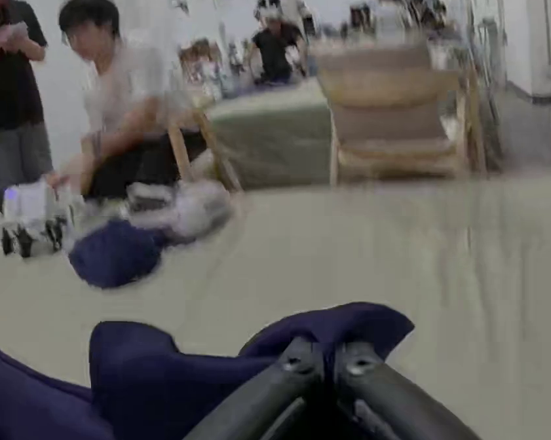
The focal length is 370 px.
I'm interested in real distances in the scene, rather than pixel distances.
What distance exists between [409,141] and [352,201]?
1.638 ft

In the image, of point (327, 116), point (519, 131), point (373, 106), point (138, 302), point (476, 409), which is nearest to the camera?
point (476, 409)

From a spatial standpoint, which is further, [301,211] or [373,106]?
[373,106]

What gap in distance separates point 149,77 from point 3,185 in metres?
0.834

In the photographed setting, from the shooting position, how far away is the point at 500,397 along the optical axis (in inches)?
13.72

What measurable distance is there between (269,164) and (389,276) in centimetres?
164.7

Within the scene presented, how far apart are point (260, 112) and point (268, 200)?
3.858 feet

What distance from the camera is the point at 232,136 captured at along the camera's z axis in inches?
84.52

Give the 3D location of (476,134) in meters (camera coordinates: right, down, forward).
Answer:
(0.762, -0.316, 1.250)

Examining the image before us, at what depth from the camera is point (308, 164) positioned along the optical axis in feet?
6.895

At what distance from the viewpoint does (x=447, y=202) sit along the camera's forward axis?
77.3 centimetres

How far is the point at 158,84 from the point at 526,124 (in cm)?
262.7

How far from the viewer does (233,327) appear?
57.8 cm

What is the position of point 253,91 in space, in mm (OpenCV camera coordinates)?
(-187, -977, 2744)

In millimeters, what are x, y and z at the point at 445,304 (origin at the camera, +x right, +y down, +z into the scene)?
(249, 131, 509)

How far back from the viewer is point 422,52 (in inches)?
38.02

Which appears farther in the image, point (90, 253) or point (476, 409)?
point (90, 253)

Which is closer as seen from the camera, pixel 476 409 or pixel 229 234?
pixel 476 409

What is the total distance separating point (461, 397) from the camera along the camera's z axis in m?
0.370

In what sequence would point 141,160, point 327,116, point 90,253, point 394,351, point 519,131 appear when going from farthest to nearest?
point 519,131 > point 327,116 > point 141,160 > point 90,253 > point 394,351

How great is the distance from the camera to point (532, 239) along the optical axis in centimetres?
57.0

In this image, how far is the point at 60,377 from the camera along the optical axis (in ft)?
1.731

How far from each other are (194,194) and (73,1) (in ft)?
2.769
